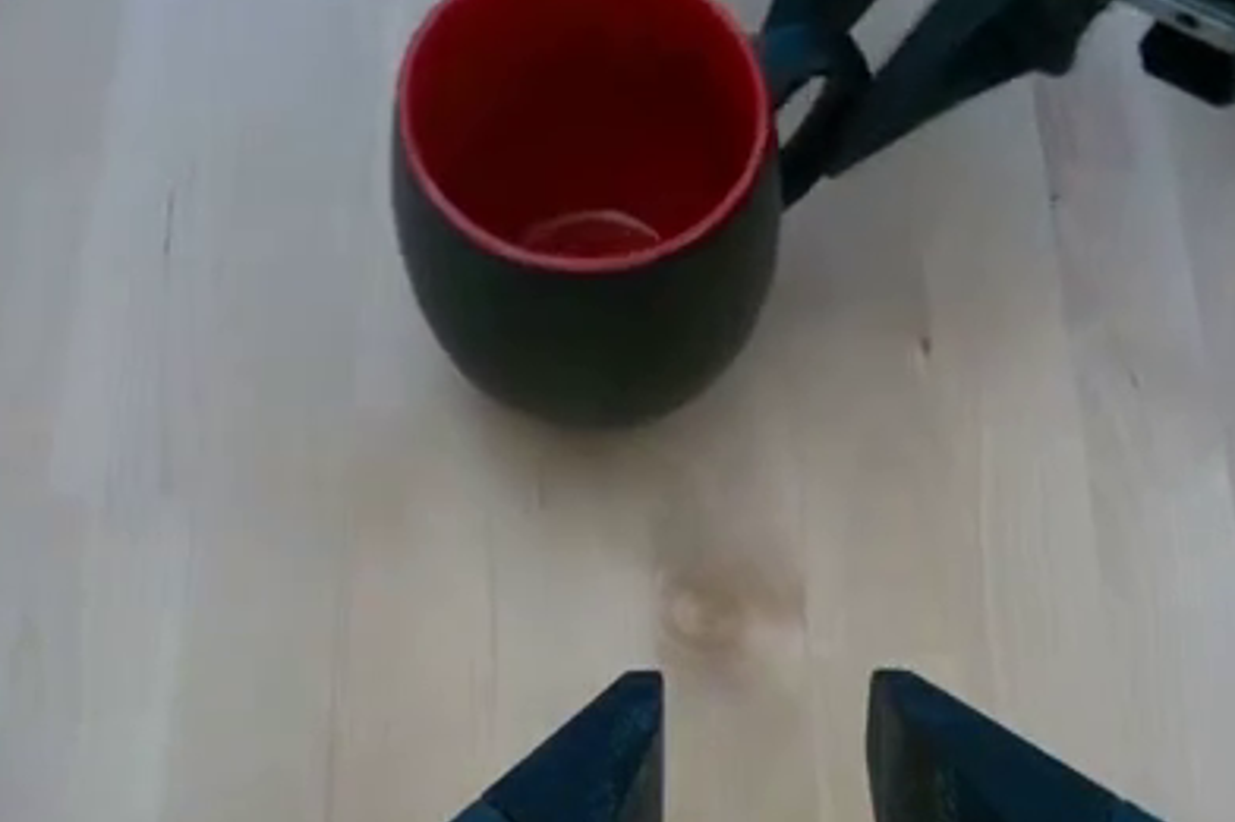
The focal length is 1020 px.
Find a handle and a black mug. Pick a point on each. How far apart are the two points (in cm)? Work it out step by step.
Handle: at (808, 51), depth ≈ 27.7 cm
Black mug: at (600, 184), depth ≈ 30.3 cm
Gap across the image ≈ 6.5 cm
Depth gap = 30.3 − 27.7 = 2.6 cm
Straight-line distance = √(gap across the image² + depth gap²) = √(6.5² + 2.6²) = 7.0 cm
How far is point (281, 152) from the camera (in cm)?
34.6
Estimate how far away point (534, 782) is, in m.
0.077
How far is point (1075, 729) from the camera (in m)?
0.303
